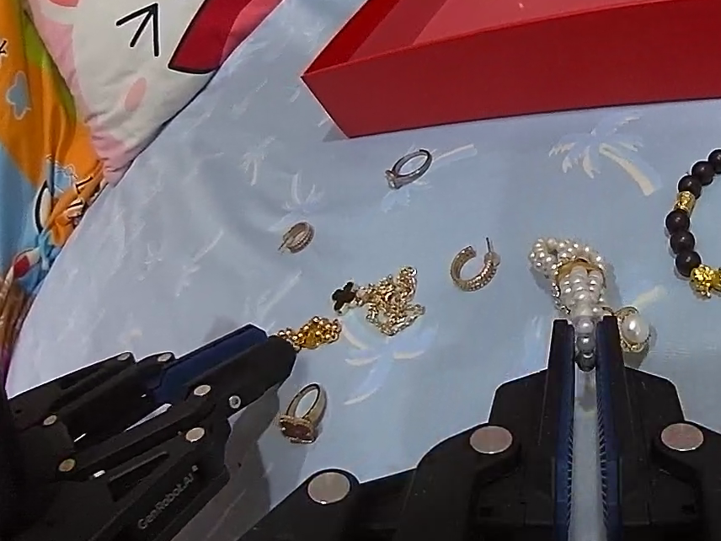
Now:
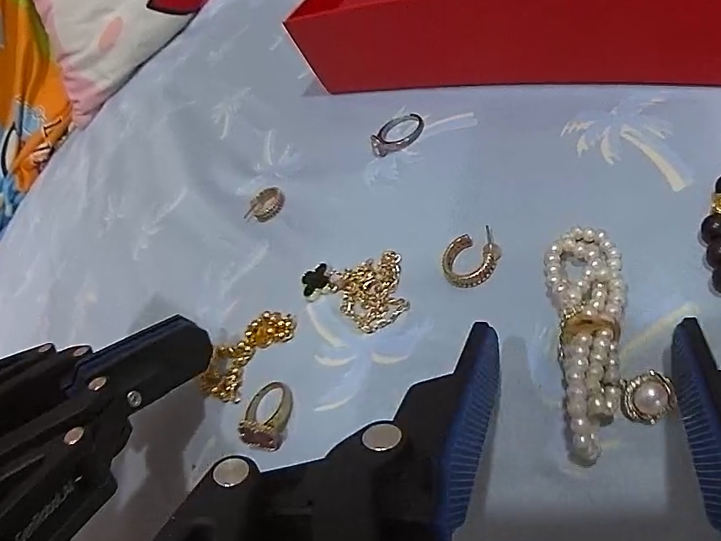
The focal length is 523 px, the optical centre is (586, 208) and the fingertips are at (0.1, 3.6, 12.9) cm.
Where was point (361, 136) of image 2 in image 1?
[378, 172]
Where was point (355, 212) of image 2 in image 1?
[374, 237]
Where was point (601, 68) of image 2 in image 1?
[581, 95]
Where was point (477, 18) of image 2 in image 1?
[470, 62]
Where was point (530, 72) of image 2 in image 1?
[520, 104]
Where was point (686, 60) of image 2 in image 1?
[652, 80]
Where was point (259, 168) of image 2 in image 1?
[289, 207]
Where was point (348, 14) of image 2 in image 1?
[360, 65]
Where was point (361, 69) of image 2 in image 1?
[374, 113]
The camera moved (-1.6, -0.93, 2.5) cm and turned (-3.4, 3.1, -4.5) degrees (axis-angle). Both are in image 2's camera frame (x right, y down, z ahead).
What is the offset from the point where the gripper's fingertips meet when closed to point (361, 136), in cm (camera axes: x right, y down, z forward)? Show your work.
In image 1: (378, 172)
Lens distortion: too large to triangulate
Depth ≈ 21.7 cm
Right of the camera ≈ -10.0 cm
Down from the camera ≈ -3.2 cm
Offset = (right, down, depth) − fingertips = (-10.0, -3.2, 21.7) − (0.1, 3.6, 12.9) = (-10.1, -6.8, 8.8) cm
Is that point where the fingertips would close? no
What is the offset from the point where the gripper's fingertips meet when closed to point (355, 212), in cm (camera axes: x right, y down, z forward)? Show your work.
In image 1: (374, 237)
Lens distortion: large, but it has little effect on this depth
Without the rotation = (374, 237) rotated by (3.4, -3.1, 4.5) degrees = (340, 188)
Parallax in y = 188 − 212 = -24 px
Pixels from centre = 188 − 208 = -20 px
Depth = (focal length × move down − pixels from centre × move ahead) ÷ parallax = (523 × (-0.93) − (-20) × 2.5) ÷ (-24) = (-486.39 − (-50)) ÷ (-24) = -436.39 ÷ (-24) = 18.2 cm
Right of the camera ≈ -8.6 cm
Down from the camera ≈ 0.2 cm
Offset = (right, down, depth) − fingertips = (-8.6, 0.2, 18.2) − (0.1, 3.6, 12.9) = (-8.7, -3.4, 5.3) cm
Is that point where the fingertips would close? no
